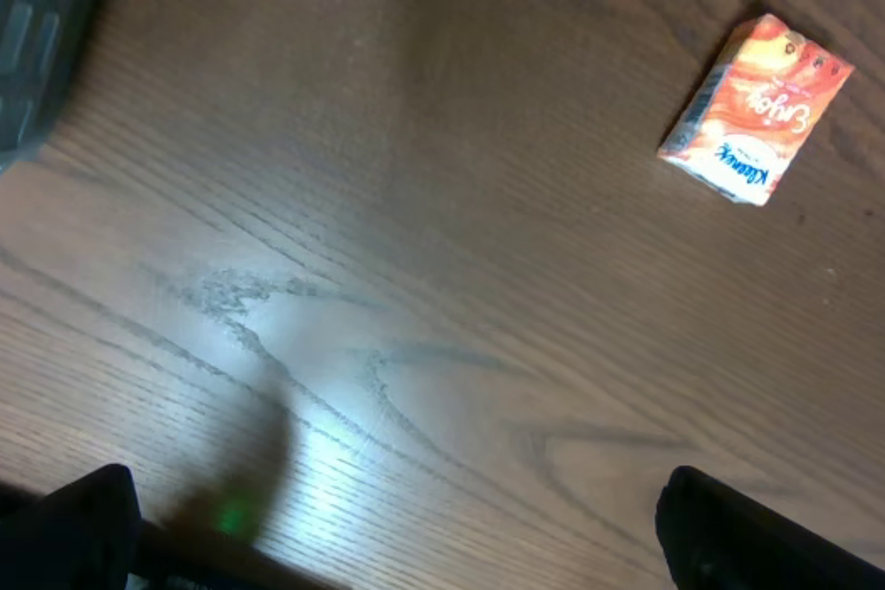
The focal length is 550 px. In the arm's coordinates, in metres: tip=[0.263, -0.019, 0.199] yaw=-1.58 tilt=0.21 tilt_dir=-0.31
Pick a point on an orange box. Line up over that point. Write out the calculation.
Orange box: pixel (768, 91)
Spot straight below the gripper: (370, 264)
Gap right in the picture ~ 0.185 m
Gap up in the picture ~ 0.091 m
Picture right, in the arm's axes = (cos(yaw), sin(yaw)) = (cos(-1.58), sin(-1.58)) = (-0.009, -1.000)
Picture up, in the arm's axes = (-sin(yaw), cos(yaw)) = (1.000, -0.009)
Move = gap right * picture right + gap up * picture up = 0.185 * (-0.009, -1.000) + 0.091 * (1.000, -0.009) = (0.089, -0.186) m
Target = tip + move = (0.263, -0.019) + (0.089, -0.186) = (0.352, -0.205) m
Length of the move = sqrt(0.089**2 + (-0.186)**2) = 0.206 m
Lined up before the move (within 0.02 m)? 0.206 >= 0.02, so no
